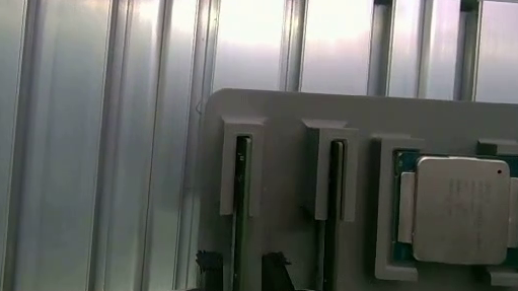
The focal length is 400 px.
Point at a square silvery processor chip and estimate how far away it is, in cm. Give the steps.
Pixel: (461, 210)
Edges: (459, 264), (464, 157)
Apparent span = √((464 - 459)² + (264 - 157)²) = 107 px
Physical span ≈ 4.3 cm
Depth = focal length × physical span / apparent span = 400 × 4.3 / 107 = 16.1 cm
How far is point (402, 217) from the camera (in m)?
0.161
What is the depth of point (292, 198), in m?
0.172
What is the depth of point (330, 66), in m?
0.182
